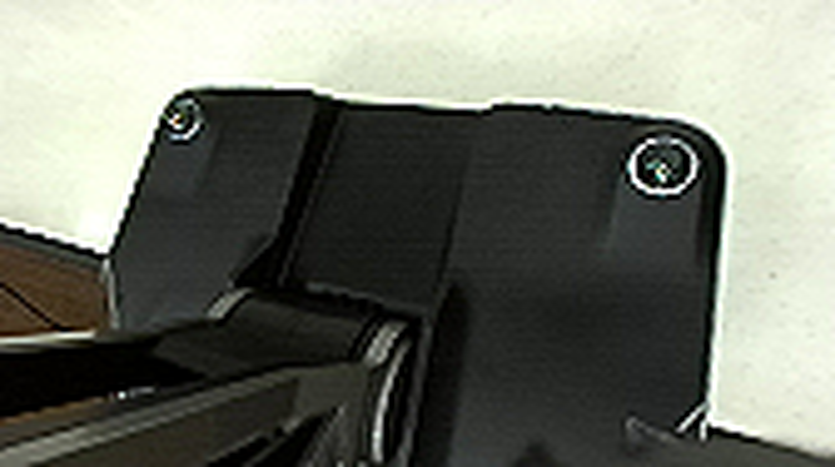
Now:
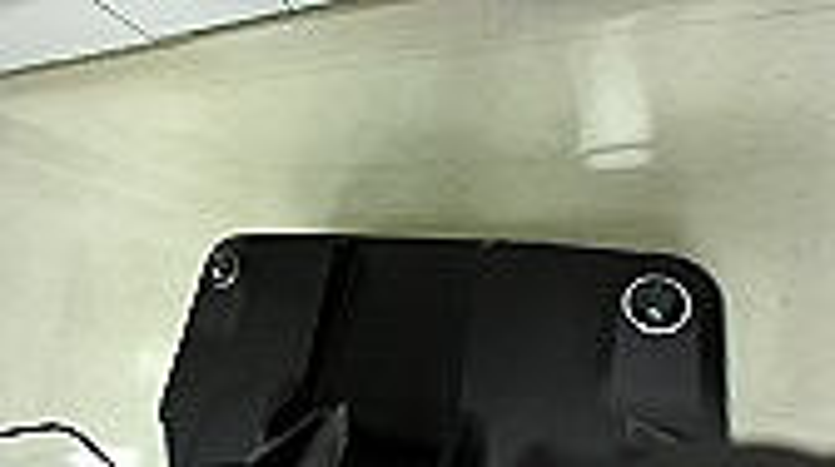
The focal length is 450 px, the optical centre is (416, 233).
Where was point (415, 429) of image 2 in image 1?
[395, 290]
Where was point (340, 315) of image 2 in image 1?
[317, 177]
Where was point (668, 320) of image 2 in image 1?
[673, 181]
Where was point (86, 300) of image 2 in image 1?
[8, 175]
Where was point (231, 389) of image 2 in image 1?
[191, 247]
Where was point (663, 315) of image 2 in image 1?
[668, 176]
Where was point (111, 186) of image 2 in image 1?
[36, 47]
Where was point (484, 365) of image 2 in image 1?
[477, 223]
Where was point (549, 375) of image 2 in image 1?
[544, 234]
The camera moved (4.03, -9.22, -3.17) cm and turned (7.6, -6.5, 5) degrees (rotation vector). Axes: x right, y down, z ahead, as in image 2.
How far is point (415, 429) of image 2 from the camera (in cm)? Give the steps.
In image 1: (395, 290)
Lens distortion: small
Corrected for the turn = (395, 290) rotated by (-7.6, 6.5, -5) degrees = (454, 352)
Parallax in y = 352 - 429 = -77 px
Pixels from centre = 352 - 233 = 119 px
Depth = (focal length · move down - pixels from centre · move ahead) / parallax = (450 · (-9.22) - 119 · (-3.17)) / (-77) = (-4149 - (-377.23)) / (-77) = -3771.77 / (-77) = 49.0 cm
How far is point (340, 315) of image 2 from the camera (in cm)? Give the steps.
In image 1: (317, 177)
Lens distortion: small
Corrected for the turn = (317, 177) rotated by (-7.6, 6.5, -5) degrees = (368, 244)
Parallax in y = 244 - 315 = -71 px
Pixels from centre = 244 - 233 = 11 px
Depth = (focal length · move down - pixels from centre · move ahead) / parallax = (450 · (-9.22) - 11 · (-3.17)) / (-71) = (-4149 - (-34.87)) / (-71) = -4114.13 / (-71) = 57.9 cm
